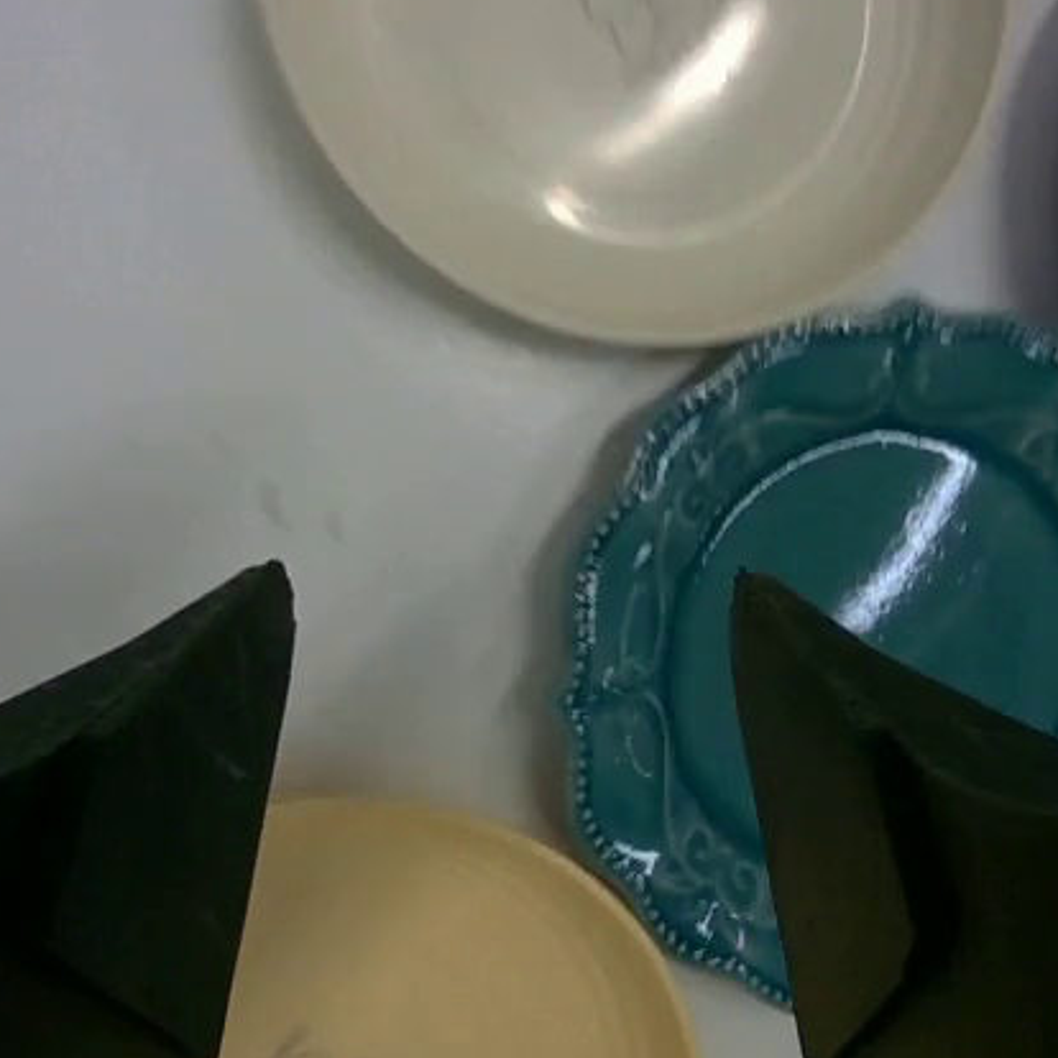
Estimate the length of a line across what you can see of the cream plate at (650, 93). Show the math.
True size ≈ 18.4 cm
Opposite edges: (297, 100), (985, 100)
Apparent size = 985 - 297 = 688 px
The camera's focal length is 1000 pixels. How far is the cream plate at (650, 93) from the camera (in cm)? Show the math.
Distance = focal length × true size / apparent size = 1000 × 18.4 / 688 = 26.7 cm
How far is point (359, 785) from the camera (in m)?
0.270
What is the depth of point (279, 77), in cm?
25.4
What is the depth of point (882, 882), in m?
0.082
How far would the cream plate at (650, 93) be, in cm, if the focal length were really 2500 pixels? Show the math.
Distance = focal length × true size / apparent size = 2500 × 18.4 / 688 = 66.9 cm
